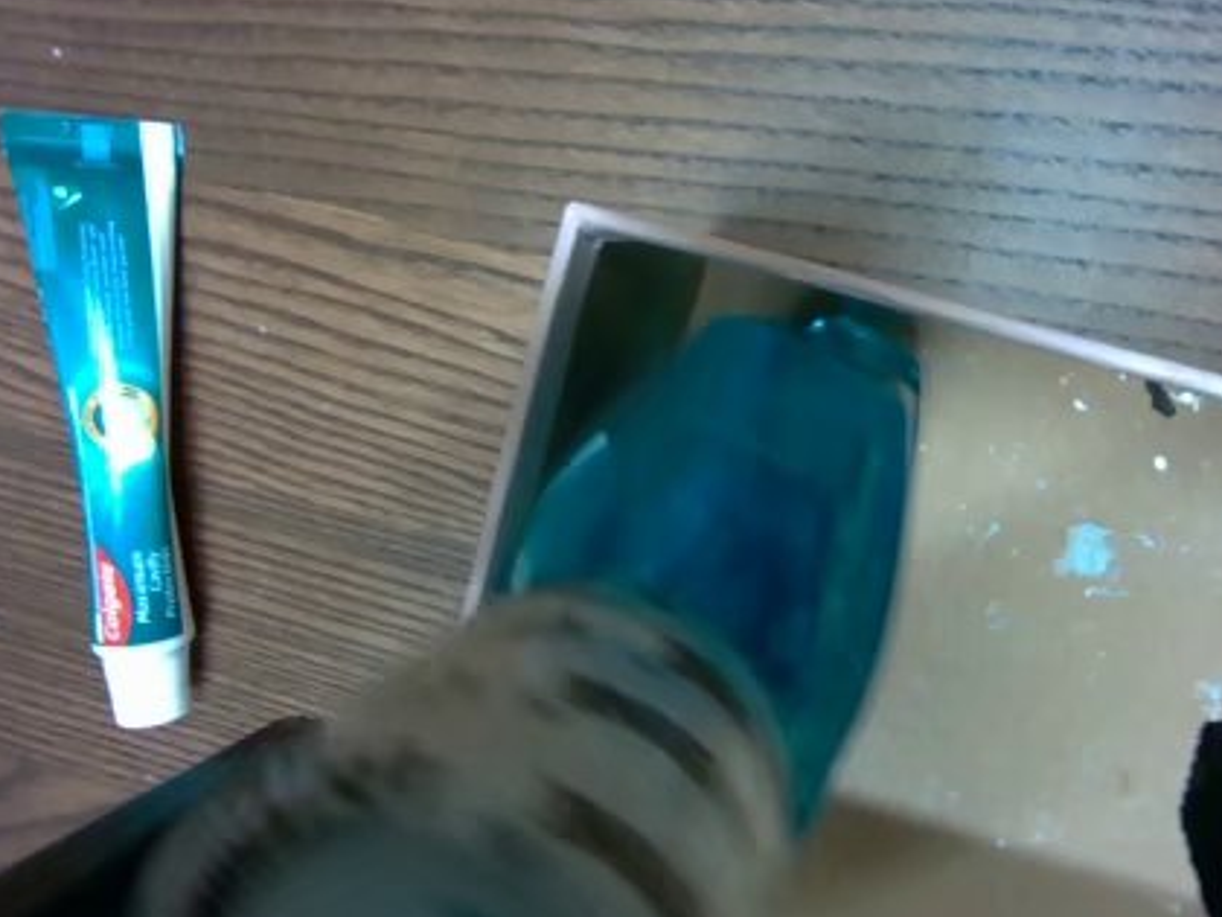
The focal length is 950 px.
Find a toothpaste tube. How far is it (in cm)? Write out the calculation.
Location: (94, 164)
Edge pixels: (91, 118), (104, 665)
Span in the image = √((104 − 91)² + (665 − 118)²) = 547 px
Actual span ≈ 12.7 cm
Depth = focal length × actual span ÷ span in the image = 950 × 12.7 ÷ 547 = 22.1 cm
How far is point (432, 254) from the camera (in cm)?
22.2
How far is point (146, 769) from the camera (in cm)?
24.9
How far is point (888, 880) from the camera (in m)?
0.230
